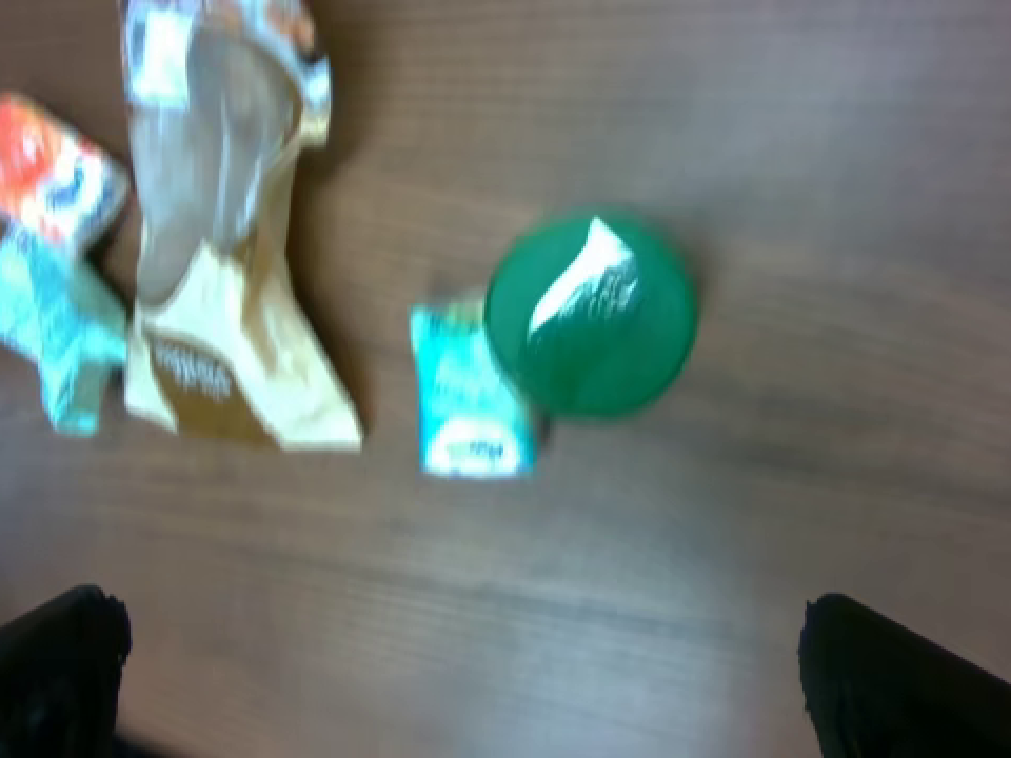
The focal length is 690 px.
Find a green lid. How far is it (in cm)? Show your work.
Location: (592, 297)
Edge pixels: (499, 362), (684, 270)
Apparent span = sqrt((684 - 499)^2 + (362 - 270)^2) = 207 px
Actual span: about 6.3 cm
Distance from the camera = focal length * actual span / apparent span = 690 * 6.3 / 207 = 21.0 cm
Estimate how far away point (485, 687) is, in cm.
34.4
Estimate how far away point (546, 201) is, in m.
0.29
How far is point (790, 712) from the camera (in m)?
0.30
